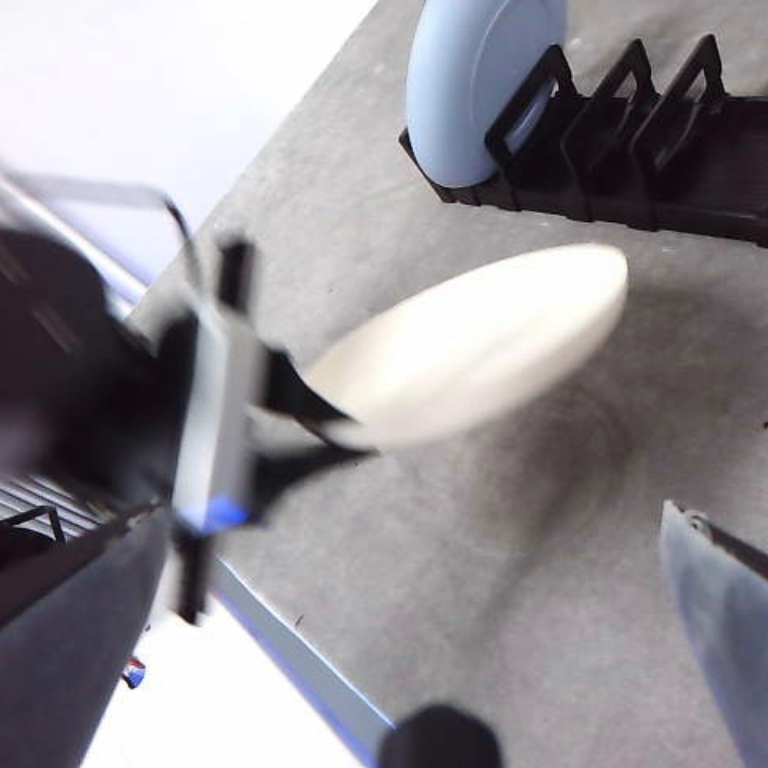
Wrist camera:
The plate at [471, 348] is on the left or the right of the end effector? right
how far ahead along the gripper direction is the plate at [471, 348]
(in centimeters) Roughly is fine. 25 cm
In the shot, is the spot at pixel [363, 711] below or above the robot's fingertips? below
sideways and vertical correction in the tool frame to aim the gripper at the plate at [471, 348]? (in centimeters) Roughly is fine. 2 cm right / 5 cm down
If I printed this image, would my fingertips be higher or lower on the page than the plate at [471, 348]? lower
